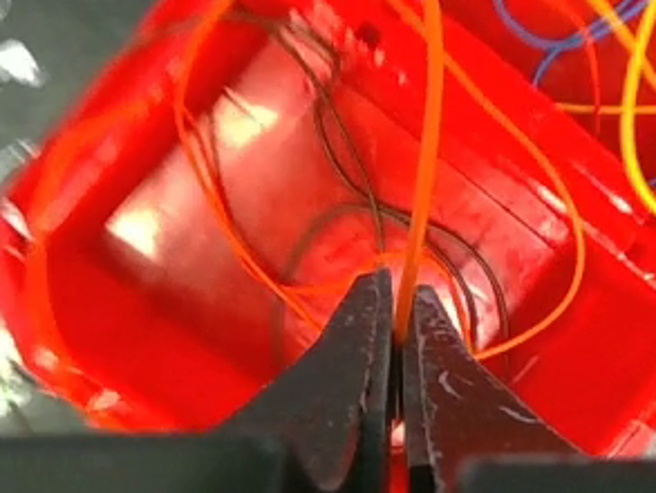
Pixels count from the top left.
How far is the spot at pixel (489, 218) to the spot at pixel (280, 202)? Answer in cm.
7.0 centimeters
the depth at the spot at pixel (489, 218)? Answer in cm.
29.2 centimeters
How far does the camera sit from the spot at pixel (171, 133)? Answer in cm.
27.9 centimeters
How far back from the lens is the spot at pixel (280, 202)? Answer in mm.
293 millimeters
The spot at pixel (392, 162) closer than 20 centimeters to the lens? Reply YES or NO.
NO
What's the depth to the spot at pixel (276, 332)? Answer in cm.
29.7 centimeters
